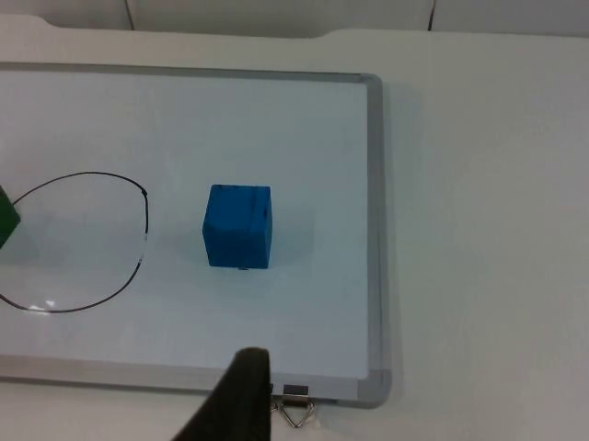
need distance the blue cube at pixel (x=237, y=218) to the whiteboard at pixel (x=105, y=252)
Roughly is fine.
approx. 0.13 m

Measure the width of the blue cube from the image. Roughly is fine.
approx. 0.05 m

